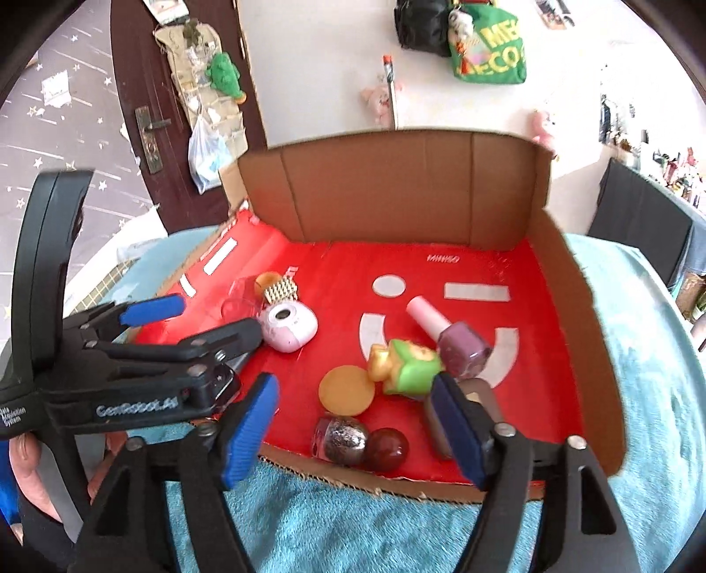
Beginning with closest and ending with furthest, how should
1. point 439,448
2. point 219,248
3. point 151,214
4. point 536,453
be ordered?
1. point 536,453
2. point 439,448
3. point 219,248
4. point 151,214

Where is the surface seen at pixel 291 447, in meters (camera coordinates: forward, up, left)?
(0.163, -0.096, 0.042)

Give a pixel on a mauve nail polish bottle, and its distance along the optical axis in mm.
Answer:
[450,337], 174 mm

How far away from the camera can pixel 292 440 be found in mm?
167

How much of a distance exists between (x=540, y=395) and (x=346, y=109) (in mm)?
1346

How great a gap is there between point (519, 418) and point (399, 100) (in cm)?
122.2

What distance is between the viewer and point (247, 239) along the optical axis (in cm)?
32.3

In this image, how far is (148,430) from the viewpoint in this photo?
179mm

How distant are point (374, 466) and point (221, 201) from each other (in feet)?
3.877

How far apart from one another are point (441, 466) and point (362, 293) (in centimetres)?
17.4

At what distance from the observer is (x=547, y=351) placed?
0.169m

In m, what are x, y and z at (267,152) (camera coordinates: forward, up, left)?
(0.275, 0.185, 0.103)

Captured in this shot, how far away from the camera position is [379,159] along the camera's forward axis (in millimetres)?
252

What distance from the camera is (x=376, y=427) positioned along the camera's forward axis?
6.64 inches

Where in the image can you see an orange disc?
(347, 390)

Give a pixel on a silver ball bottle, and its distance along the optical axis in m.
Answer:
[342,439], 0.142 m

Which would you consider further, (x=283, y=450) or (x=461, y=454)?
(x=283, y=450)

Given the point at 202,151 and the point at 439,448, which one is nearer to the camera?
the point at 439,448

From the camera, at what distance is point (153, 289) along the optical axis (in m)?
0.357

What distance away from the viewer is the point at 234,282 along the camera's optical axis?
0.930ft

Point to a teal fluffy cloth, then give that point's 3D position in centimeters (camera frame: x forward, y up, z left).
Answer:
[331, 520], at (12.8, -13.2, 1.4)
